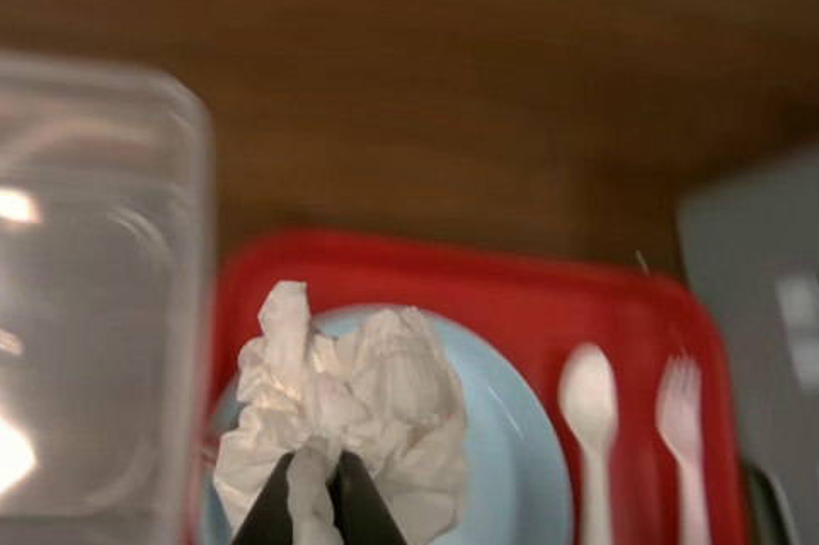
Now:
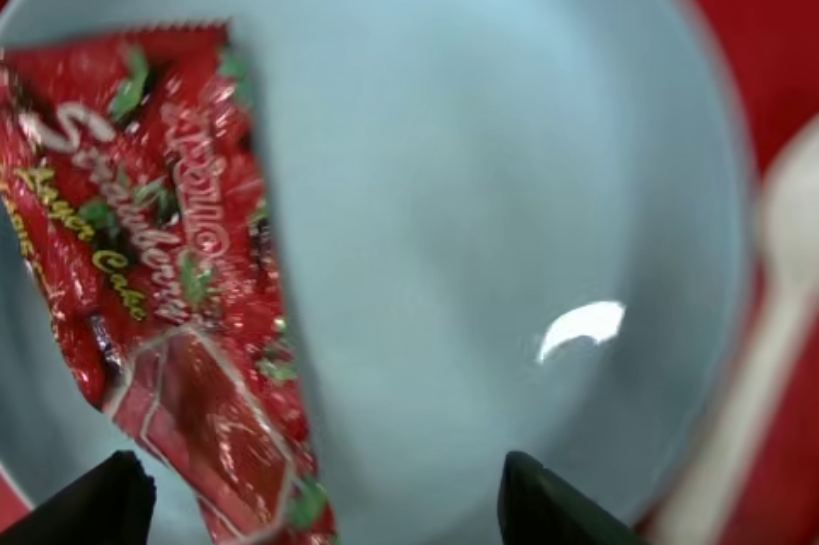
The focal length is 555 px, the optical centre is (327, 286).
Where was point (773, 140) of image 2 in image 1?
[553, 381]
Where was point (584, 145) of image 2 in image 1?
[464, 411]
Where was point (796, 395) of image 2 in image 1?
[625, 507]
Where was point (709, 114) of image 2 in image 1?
[511, 387]
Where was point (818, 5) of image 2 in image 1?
[547, 317]
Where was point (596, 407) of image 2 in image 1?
[518, 543]
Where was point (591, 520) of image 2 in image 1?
on the gripper
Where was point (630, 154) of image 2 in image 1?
[486, 410]
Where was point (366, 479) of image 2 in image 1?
out of view
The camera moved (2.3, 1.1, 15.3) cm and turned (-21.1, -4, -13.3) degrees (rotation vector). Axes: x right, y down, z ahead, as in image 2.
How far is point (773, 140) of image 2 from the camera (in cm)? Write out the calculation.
Match in image 1: (553, 381)
Lens distortion: small
Without the rotation = (553, 381) rotated by (21.1, 4, 13.3) degrees = (592, 231)
Disparity in x = 592 − 773 = -181 px
Pixels from centre = 592 − 327 = 265 px
Depth = (focal length × move right − pixels from centre × move ahead) ÷ disparity = (555 × 2.3 − 265 × 15.3) ÷ (-181) = (1276.5 − 4054.5) ÷ (-181) = -2778 ÷ (-181) = 15.3 cm
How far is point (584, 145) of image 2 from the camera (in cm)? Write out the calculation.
Match in image 1: (464, 411)
Lens distortion: small
Without the rotation = (464, 411) rotated by (21.1, 4, 13.3) degrees = (493, 239)
Disparity in y = 239 − 145 = 94 px
Pixels from centre = 239 − 286 = -47 px
Depth = (focal length × move down − pixels from centre × move ahead) ÷ disparity = (555 × 1.1 − (-47) × 15.3) ÷ 94 = (610.5 − (-719.1)) ÷ 94 = 1329.6 ÷ 94 = 14.1 cm
